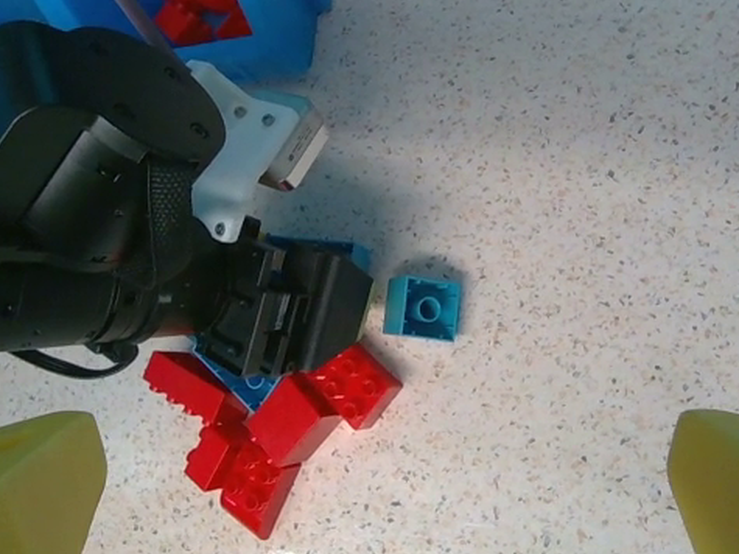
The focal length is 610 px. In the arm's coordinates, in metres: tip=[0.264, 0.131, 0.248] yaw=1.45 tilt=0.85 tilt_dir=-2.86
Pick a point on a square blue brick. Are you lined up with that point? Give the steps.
Square blue brick: pixel (423, 307)
Where the gripper would land, going straight down: (580, 413)
Offset right in the picture ≈ -0.074 m
Offset up in the picture ≈ 0.056 m
Picture right, in the arm's axes = (cos(yaw), sin(yaw)) = (cos(1.45), sin(1.45)) = (0.121, 0.993)
Picture up, in the arm's axes = (-sin(yaw), cos(yaw)) = (-0.993, 0.121)
Move = offset right × picture right + offset up × picture up = -0.074 × (0.121, 0.993) + 0.056 × (-0.993, 0.121) = (-0.065, -0.067) m
Target = tip + move = (0.264, 0.131) + (-0.065, -0.067) = (0.199, 0.064) m
Distance to move = √((-0.065)² + (-0.067)²) = 0.093 m
Lined up (within 0.02 m)? 0.093 ≥ 0.02, so no
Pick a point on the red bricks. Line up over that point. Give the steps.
Red bricks: pixel (288, 419)
Where the gripper would land, going straight down: (580, 413)
Offset right in the picture ≈ -0.150 m
Offset up in the picture ≈ -0.001 m
Picture right, in the arm's axes = (cos(yaw), sin(yaw)) = (cos(1.45), sin(1.45)) = (0.121, 0.993)
Picture up, in the arm's axes = (-sin(yaw), cos(yaw)) = (-0.993, 0.121)
Move = offset right × picture right + offset up × picture up = -0.150 × (0.121, 0.993) + (-0.001) × (-0.993, 0.121) = (-0.017, -0.149) m
Target = tip + move = (0.264, 0.131) + (-0.017, -0.149) = (0.247, -0.018) m
Distance to move = √((-0.017)² + (-0.149)²) = 0.150 m
Lined up before moving (within 0.02 m)? 0.150 ≥ 0.02, so no
